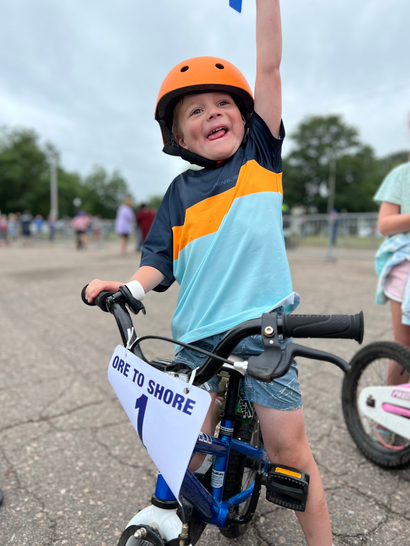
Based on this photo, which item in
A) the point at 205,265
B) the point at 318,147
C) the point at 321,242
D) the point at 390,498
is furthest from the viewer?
the point at 318,147

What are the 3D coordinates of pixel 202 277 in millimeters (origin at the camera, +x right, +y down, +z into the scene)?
(-9, 16, 1525)

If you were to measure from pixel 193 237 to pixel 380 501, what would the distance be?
5.52ft

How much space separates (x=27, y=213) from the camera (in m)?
35.9

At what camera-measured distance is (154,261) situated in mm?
1657

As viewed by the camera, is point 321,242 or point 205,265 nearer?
point 205,265

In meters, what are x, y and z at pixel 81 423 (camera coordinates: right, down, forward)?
(-0.86, 1.05, 2.92)

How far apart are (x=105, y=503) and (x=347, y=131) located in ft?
199

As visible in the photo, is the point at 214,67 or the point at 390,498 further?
the point at 390,498

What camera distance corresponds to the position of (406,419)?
2.24m

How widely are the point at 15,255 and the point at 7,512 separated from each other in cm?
1472

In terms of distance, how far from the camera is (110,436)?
109 inches

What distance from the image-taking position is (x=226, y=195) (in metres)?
1.55

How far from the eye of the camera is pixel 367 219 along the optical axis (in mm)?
14697

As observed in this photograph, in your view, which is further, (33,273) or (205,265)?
(33,273)

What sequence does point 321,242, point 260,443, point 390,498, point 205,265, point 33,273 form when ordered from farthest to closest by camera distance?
point 321,242, point 33,273, point 390,498, point 260,443, point 205,265

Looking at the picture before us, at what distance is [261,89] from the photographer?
1.57m

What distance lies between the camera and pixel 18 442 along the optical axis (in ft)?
8.81

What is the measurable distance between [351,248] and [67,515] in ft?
46.3

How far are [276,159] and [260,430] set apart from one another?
1.10 metres

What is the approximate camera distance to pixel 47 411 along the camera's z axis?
10.2ft

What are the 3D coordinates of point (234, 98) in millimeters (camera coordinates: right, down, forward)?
(116, -677, 1632)

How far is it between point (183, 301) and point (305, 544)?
122cm
